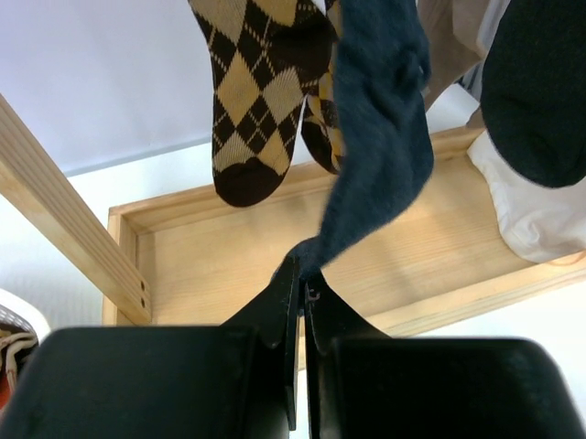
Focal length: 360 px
Camera distance of point <272, 312>?
1) 31 mm
2) 44 mm
3) 89 mm
4) 63 mm
3) 89 mm
Camera distance of point <113, 112>?
1) 1119 mm
2) 772 mm
3) 532 mm
3) 532 mm
Camera distance of point <462, 16>?
1) 892 mm
2) 375 mm
3) 578 mm
4) 243 mm
4) 243 mm
Camera distance of point <178, 236>?
1) 939 mm
2) 461 mm
3) 323 mm
4) 658 mm
2) 461 mm
Camera distance of point <237, 195>?
1) 619 mm
2) 2386 mm
3) 1215 mm
4) 315 mm
4) 315 mm
Camera distance of point <224, 104>?
1) 898 mm
2) 482 mm
3) 259 mm
3) 259 mm
What's the depth to point <180, 55>?
1) 889 mm
2) 499 mm
3) 280 mm
4) 157 mm
2) 499 mm
Please determine how far apart point <178, 236> and point <113, 112> are.
1) 370 mm
2) 90 mm
3) 144 mm
4) 231 mm
4) 231 mm
